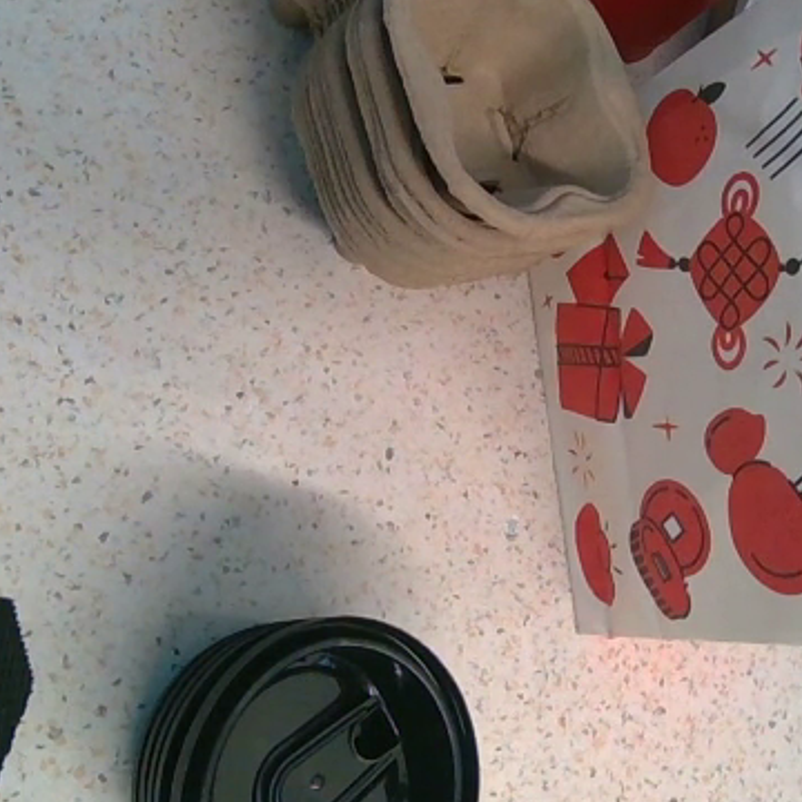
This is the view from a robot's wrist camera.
Input: In which lateral direction, left or right, does the black lid located at [313, 738] sit relative to the gripper?
Output: left
Input: how much further does the gripper need to advance to be level with the black lid located at [313, 738]
No need to be exact.
Output: ~99 millimetres
Input: From what the wrist cam shows, up or down to be dead-on the black lid located at [313, 738]?
Output: down
